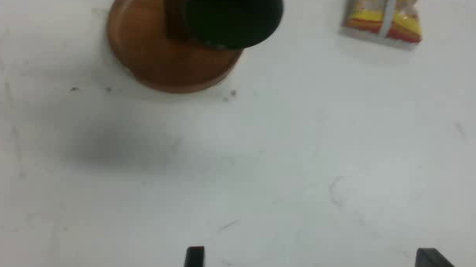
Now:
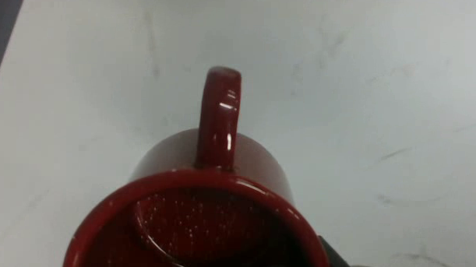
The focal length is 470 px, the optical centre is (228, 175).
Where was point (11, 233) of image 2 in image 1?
out of view
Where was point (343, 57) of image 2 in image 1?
[182, 153]
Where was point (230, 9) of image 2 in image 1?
[88, 121]
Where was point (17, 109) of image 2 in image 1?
out of view
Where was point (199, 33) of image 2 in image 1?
[60, 140]
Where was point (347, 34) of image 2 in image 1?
[183, 136]
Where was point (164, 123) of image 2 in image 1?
[28, 216]
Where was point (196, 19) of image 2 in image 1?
[58, 129]
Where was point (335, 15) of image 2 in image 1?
[173, 123]
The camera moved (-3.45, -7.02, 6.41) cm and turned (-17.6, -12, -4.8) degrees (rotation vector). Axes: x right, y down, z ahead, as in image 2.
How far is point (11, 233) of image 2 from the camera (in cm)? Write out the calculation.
Same point in image 1: out of view, so can't triangulate
Estimated depth ≈ 42.2 cm
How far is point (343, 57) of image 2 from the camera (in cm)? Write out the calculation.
Same point in image 1: (182, 153)
Lens distortion: small
With the camera's turn undone = (182, 153) rotated by (17.6, 12, 4.8) degrees = (290, 1)
Shift in y = 1 − 57 = -56 px
Pixels from centre = 1 − 175 = -174 px
Depth = (focal length × move down − pixels from centre × move ahead) / shift = (470 × (-7.02) − (-174) × 6.41) / (-56) = (-3299.4 − (-1115.34)) / (-56) = -2184.06 / (-56) = 39.0 cm
